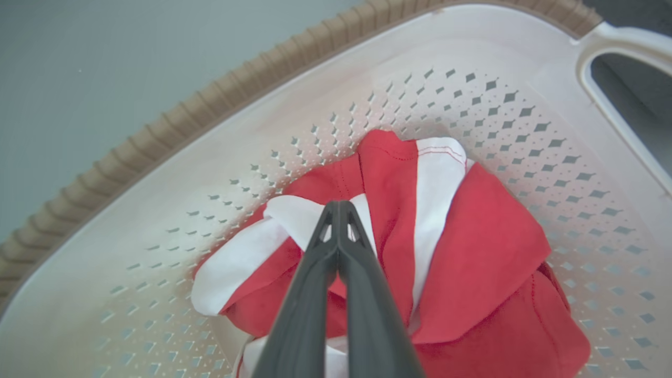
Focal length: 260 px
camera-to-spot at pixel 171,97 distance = 8.7 inches
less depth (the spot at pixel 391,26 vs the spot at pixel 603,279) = the spot at pixel 391,26
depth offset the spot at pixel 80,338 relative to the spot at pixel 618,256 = -2.0 inches
